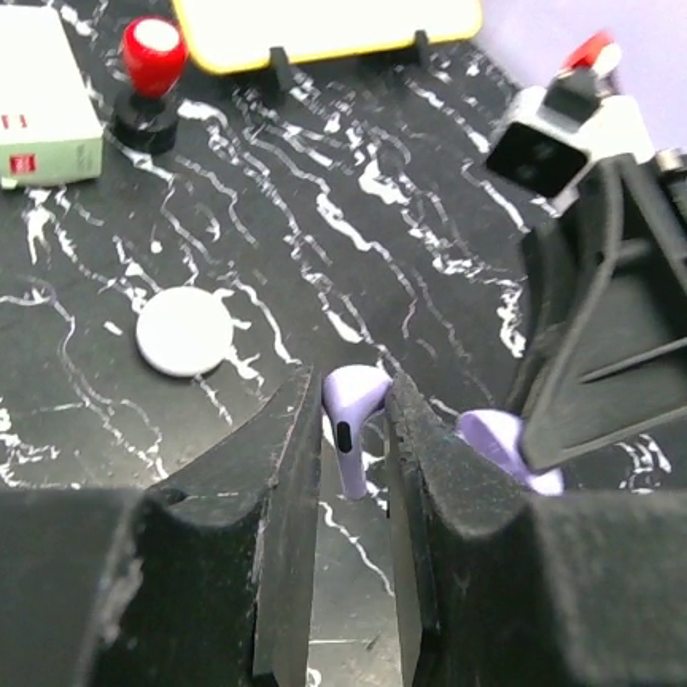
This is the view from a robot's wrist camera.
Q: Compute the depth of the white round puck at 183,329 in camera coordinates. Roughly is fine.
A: 33 centimeters
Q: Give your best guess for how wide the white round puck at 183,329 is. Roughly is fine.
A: 5 centimeters
